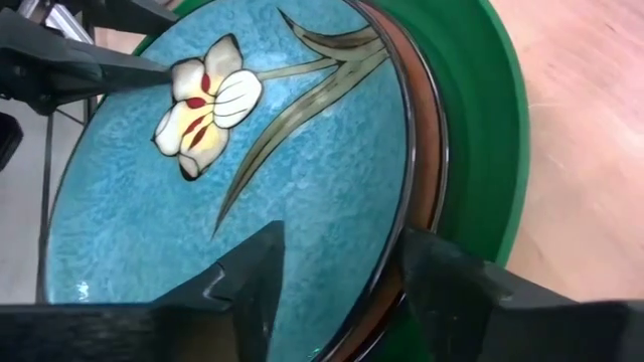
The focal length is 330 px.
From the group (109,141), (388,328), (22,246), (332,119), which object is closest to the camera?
(388,328)

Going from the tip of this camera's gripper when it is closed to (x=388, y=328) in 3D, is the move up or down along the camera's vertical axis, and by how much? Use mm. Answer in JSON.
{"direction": "down", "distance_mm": 33}

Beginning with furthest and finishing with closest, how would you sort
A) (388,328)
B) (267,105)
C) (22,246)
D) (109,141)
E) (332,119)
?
(22,246), (109,141), (267,105), (332,119), (388,328)

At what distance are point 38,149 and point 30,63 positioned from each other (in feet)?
8.843

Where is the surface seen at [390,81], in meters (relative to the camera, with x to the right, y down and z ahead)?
(0.028, -0.038, 0.129)

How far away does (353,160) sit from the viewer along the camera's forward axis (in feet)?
0.428

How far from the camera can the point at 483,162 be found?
11.8cm

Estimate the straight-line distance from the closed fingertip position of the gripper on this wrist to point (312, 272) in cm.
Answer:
2.6

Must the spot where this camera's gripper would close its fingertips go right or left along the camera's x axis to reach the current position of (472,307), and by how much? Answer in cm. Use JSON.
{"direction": "right", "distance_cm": 1.9}

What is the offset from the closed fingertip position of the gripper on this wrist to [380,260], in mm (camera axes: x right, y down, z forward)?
(10, 10, 3)

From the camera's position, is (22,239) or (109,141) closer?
(109,141)

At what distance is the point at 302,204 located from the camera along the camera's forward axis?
0.447ft

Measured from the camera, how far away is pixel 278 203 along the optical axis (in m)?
0.142

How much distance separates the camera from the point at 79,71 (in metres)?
0.180

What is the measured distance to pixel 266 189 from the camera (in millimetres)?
147

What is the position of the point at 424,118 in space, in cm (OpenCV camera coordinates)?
(3.9, -2.2, 12.3)

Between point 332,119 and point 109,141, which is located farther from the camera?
point 109,141

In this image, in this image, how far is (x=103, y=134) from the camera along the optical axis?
0.651 feet

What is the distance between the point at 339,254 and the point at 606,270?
8.7 cm

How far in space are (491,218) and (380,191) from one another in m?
0.038

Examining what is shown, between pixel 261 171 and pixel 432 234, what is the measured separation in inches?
3.38

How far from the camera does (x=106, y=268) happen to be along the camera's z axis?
0.556ft

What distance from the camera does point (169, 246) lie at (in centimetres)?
16.3

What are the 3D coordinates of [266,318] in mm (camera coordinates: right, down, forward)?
(-14, 35, 82)

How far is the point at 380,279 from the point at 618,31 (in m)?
0.132

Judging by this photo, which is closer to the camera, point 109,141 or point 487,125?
point 487,125

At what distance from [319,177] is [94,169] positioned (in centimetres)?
14.6
